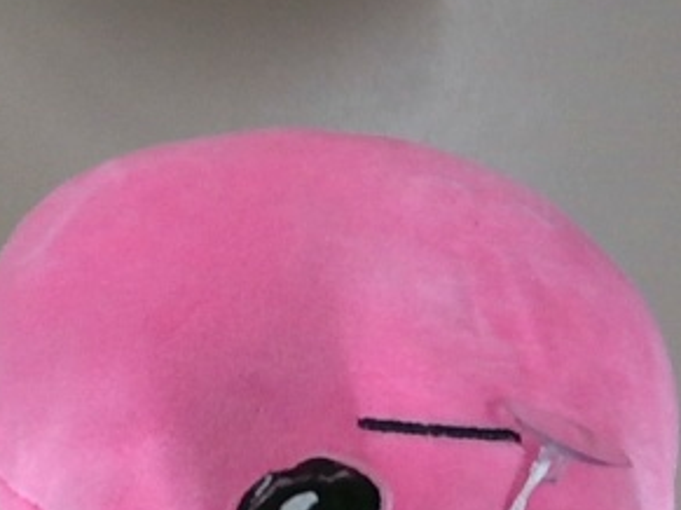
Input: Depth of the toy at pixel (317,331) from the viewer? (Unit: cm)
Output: The depth is 20.9 centimeters.
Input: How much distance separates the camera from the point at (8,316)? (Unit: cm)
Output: It's about 23.2 centimeters away.
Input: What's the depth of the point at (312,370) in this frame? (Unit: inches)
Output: The depth is 8.0 inches.
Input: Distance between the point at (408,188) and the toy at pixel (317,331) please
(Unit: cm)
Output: That's roughly 5.7 centimeters.
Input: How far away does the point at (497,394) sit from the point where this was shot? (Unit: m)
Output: The camera is 0.198 meters from the point at (497,394).
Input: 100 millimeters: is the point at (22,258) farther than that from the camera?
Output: yes
